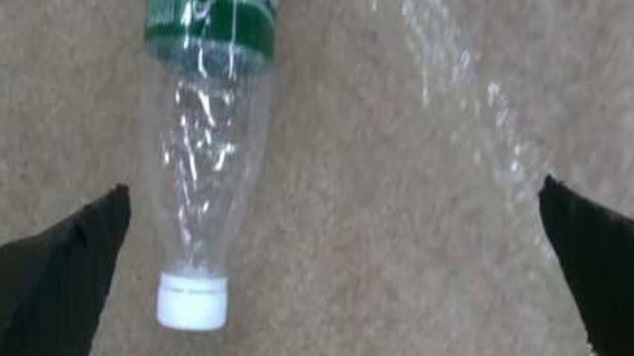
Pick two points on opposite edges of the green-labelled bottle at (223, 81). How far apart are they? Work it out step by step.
Physical span ~ 5.6 cm
Endpoints: (151, 79), (272, 83)
Span in the image = sqrt((272 - 151)**2 + (83 - 79)**2) = 121 px
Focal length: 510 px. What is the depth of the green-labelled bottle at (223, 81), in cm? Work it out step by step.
Distance from the camera = focal length * physical span / span in the image = 510 * 5.6 / 121 = 23.6 cm
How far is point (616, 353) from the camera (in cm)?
9.8
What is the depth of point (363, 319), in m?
0.277
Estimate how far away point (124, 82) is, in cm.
27.0
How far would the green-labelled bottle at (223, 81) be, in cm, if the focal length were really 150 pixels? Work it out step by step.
Distance from the camera = focal length * physical span / span in the image = 150 * 5.6 / 121 = 6.9 cm
